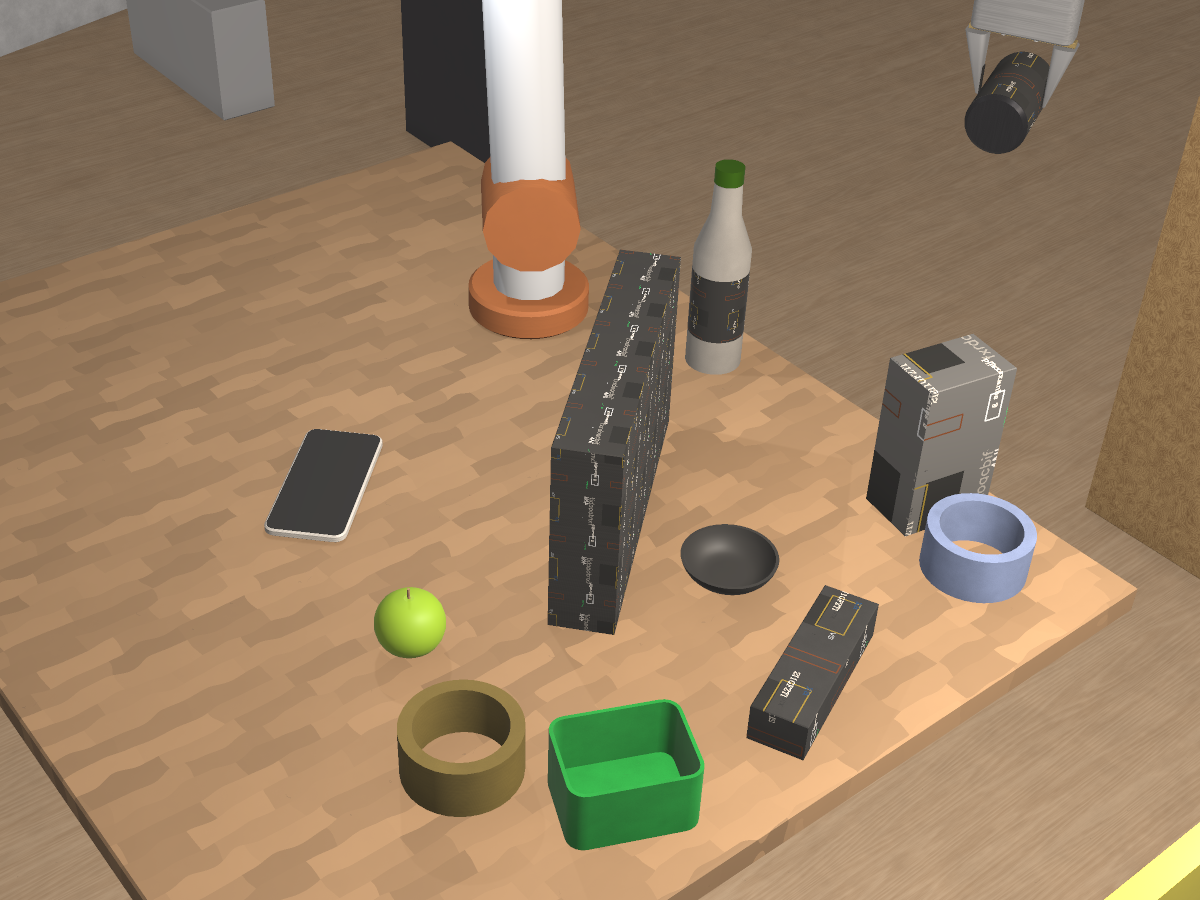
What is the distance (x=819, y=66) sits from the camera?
434.3 cm

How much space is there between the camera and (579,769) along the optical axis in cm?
127.1

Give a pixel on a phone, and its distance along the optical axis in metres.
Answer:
(324, 486), 1.535 metres

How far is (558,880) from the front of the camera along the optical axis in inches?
46.81

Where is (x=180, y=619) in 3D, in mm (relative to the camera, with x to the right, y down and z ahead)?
(-363, 147, 1395)

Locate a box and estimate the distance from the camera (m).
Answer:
(938, 428), 1.449 m

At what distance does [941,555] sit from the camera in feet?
4.73

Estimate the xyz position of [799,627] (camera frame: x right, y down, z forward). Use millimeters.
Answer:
(168, 149, 1358)

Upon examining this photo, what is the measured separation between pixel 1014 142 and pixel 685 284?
1.77m

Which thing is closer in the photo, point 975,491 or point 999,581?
point 999,581

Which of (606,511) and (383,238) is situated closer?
(606,511)

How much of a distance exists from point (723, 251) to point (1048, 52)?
3.18 meters

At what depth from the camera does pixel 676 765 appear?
50.26 inches

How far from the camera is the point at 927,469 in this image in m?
1.48

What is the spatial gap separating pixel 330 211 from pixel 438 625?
79.3cm

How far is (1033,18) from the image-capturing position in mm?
1626

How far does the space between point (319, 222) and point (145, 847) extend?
94.6 cm

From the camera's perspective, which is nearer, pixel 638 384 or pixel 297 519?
pixel 638 384

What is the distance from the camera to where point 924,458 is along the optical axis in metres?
1.46
